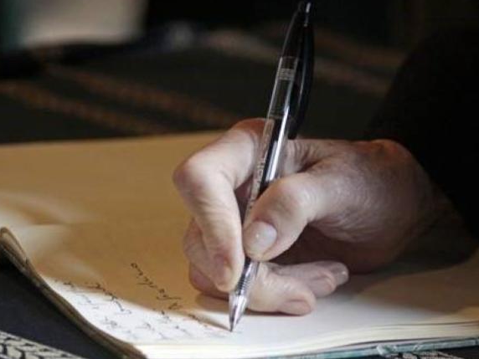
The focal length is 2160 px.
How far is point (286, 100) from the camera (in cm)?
88.1
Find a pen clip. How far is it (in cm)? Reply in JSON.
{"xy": [303, 79], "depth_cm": 88.5}
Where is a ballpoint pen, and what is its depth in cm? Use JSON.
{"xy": [279, 130], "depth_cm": 87.7}
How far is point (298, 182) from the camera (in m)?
0.86
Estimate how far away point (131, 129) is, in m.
1.20
